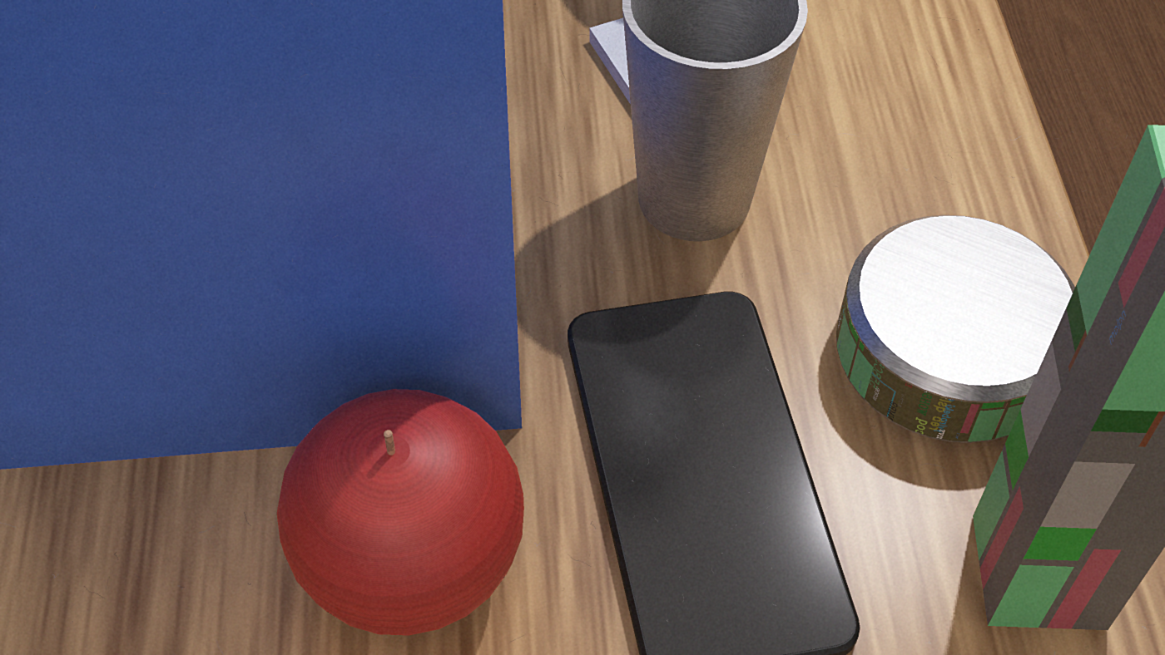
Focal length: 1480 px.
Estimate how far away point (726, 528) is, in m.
0.508
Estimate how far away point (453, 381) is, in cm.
51.2
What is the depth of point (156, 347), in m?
0.480
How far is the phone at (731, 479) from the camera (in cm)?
52.7
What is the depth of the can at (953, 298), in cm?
57.3
